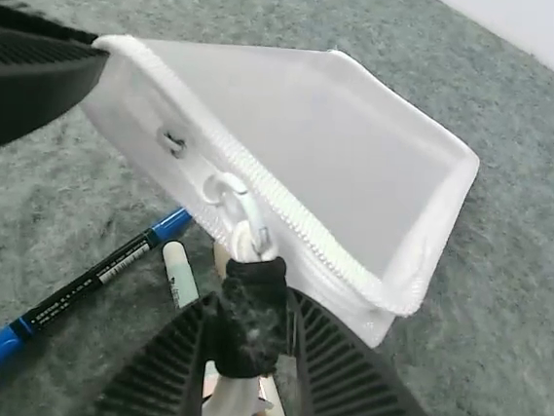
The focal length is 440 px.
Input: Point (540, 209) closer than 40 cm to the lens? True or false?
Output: True
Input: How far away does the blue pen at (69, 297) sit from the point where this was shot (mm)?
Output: Somewhere near 205 mm.
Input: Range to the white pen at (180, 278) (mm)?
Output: Around 218 mm.
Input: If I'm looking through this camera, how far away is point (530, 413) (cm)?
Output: Around 22.1 cm.
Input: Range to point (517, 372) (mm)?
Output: Somewhere near 230 mm.
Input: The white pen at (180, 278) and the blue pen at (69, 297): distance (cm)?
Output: I get 5.1 cm.
